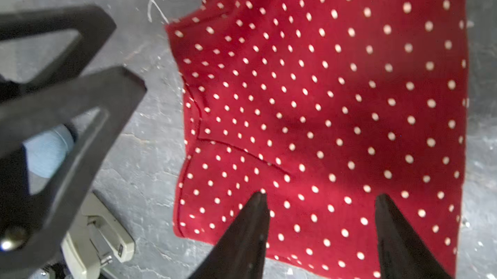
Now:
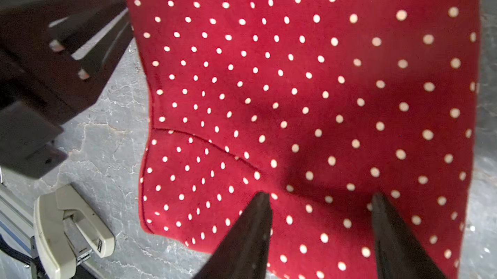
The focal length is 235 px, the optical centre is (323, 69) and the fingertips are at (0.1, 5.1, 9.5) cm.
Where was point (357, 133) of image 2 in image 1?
[372, 141]
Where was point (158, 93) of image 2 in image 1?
[205, 110]
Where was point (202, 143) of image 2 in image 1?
[239, 152]
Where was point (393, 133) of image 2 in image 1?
[398, 140]
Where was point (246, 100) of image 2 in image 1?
[278, 115]
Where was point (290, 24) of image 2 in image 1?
[315, 53]
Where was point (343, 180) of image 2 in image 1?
[360, 182]
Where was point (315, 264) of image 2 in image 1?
[337, 255]
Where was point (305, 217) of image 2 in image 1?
[327, 216]
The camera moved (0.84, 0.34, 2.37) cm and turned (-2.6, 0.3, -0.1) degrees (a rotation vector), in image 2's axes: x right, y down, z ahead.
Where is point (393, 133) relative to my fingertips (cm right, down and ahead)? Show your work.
Same point in image 1: (398, 140)
Lens distortion: small
Corrected for the turn = (398, 140) rotated by (2.6, -0.3, 0.1) degrees = (396, 129)
Disparity in y = 129 − 133 = -4 px, too small to triangulate
Depth ≈ 9.9 cm
Right of the camera ≈ 3.0 cm
Down from the camera ≈ 2.5 cm
From the fingertips = (right, down, depth) − fingertips = (3.0, 2.5, 9.9) − (0.1, 5.1, 9.5) = (2.9, -2.6, 0.4) cm
Between the fingers? no
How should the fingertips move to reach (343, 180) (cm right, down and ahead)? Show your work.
Same point in image 1: (360, 182)
Lens distortion: small, but non-square pixels can throw off triangulation
Depth ≈ 10.5 cm
Right of the camera ≈ 0.9 cm
Down from the camera ≈ 4.6 cm
From the fingertips = (right, down, depth) − fingertips = (0.9, 4.6, 10.5) − (0.1, 5.1, 9.5) = (0.8, -0.5, 1.0) cm
Between the fingers? maybe
